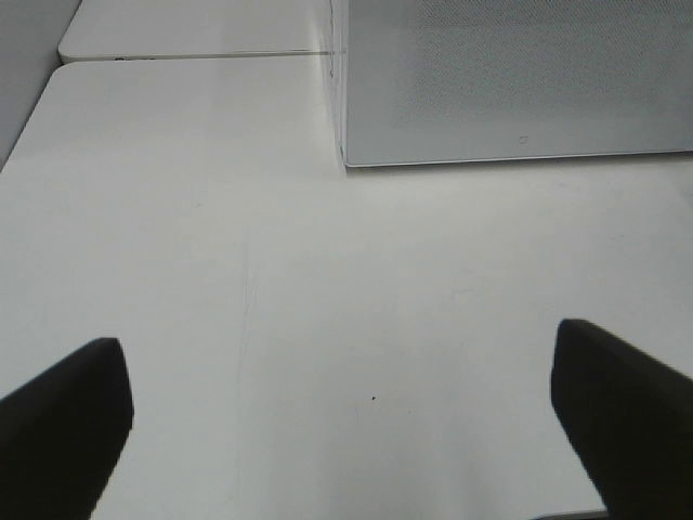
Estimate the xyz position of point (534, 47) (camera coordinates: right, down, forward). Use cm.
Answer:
(16.0, -15.9, 45.3)

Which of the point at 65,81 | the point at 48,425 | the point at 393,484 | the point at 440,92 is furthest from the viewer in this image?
the point at 65,81

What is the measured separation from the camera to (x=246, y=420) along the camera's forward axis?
0.382 m

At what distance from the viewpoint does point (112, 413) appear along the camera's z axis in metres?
0.112

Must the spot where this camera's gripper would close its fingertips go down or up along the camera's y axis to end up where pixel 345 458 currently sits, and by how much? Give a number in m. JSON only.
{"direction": "down", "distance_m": 0.119}

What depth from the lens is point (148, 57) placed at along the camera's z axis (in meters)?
0.703

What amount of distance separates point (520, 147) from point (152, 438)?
0.419 m

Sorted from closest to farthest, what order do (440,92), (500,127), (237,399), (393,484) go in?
(393,484) < (237,399) < (440,92) < (500,127)

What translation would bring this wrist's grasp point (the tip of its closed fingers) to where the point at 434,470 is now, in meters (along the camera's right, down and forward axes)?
(0.060, 0.125, 0.239)

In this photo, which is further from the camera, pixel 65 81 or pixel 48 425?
pixel 65 81

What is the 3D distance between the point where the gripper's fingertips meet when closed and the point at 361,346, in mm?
306

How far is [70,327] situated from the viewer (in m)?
0.432

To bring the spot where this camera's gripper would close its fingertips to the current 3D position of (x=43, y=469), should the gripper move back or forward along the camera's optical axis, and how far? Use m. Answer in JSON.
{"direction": "back", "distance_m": 0.032}

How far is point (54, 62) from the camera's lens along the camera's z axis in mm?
695

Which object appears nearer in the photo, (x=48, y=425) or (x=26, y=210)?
(x=48, y=425)

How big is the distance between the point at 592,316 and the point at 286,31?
54.7cm

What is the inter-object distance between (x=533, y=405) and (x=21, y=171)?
20.95 inches

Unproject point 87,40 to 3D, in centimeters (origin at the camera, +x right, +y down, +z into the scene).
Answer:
(-34.6, -26.3, 72.5)

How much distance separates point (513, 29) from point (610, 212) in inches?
8.00

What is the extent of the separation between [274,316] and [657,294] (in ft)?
1.060

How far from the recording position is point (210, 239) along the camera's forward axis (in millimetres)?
495

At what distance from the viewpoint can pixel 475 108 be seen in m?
0.496

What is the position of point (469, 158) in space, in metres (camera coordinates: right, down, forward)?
(0.127, -0.079, 0.545)

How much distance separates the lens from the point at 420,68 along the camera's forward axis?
45.8 cm

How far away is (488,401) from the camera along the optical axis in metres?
0.392

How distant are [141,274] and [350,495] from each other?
0.837 feet

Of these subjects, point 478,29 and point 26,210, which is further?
point 26,210
